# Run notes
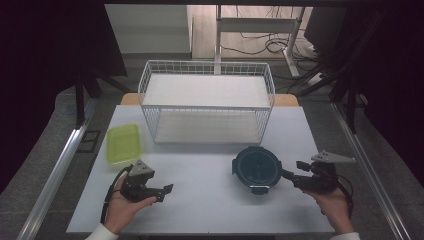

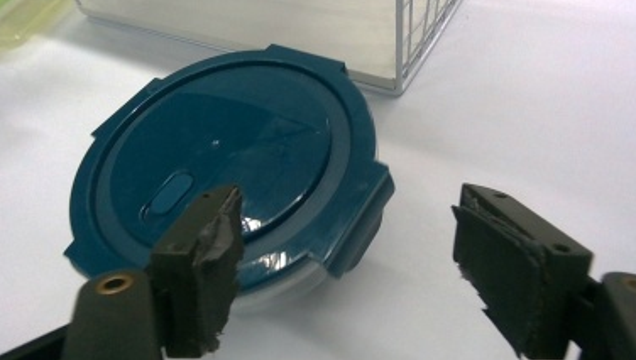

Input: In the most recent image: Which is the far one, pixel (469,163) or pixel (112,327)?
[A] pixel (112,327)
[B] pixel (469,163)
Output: [B] pixel (469,163)
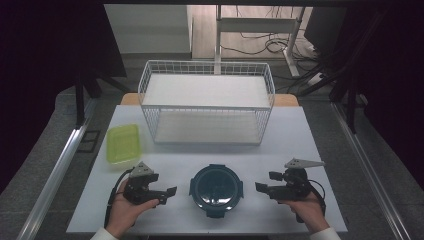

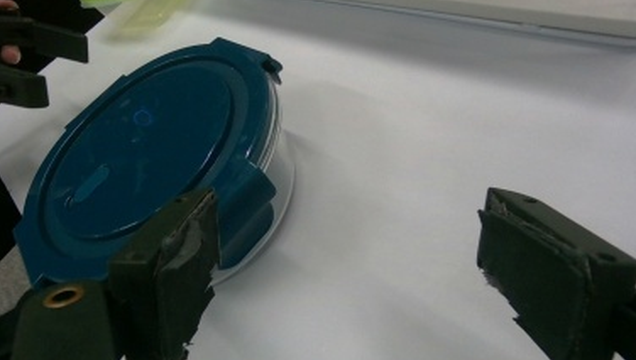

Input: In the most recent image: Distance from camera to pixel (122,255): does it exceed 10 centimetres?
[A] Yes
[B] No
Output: [B] No
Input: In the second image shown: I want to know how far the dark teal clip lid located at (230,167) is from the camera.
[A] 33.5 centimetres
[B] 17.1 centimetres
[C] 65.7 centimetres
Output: [B] 17.1 centimetres
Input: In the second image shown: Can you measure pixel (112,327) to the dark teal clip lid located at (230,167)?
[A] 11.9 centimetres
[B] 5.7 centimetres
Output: [A] 11.9 centimetres
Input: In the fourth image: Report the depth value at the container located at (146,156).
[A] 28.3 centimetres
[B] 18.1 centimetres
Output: [B] 18.1 centimetres
